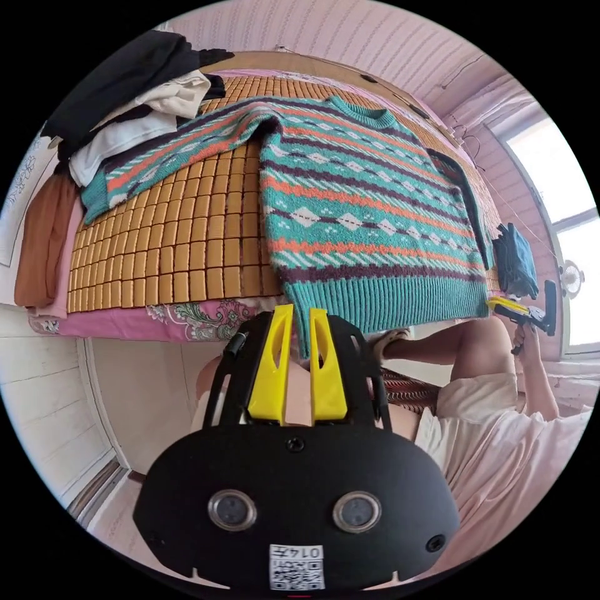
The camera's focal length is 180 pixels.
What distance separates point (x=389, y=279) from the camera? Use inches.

10.3 inches

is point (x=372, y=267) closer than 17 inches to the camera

yes

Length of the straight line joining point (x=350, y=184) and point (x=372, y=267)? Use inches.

6.4 inches

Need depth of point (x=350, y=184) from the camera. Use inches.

10.5 inches

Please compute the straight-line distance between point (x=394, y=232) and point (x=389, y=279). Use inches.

3.9 inches

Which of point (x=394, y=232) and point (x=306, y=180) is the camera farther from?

point (x=394, y=232)

